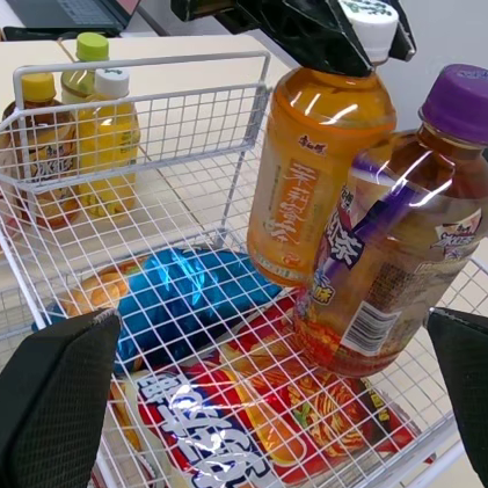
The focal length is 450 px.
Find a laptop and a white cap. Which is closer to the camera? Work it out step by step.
Laptop: pixel (92, 17), depth ~ 110.4 cm
White cap: pixel (113, 80), depth ~ 40.8 cm
Comparison: 40.8 < 110.4
Closer to the camera: white cap
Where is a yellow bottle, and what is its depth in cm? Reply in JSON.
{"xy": [107, 128], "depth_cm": 41.9}
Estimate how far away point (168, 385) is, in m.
0.297
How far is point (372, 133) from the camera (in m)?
0.217
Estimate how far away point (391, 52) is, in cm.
21.2
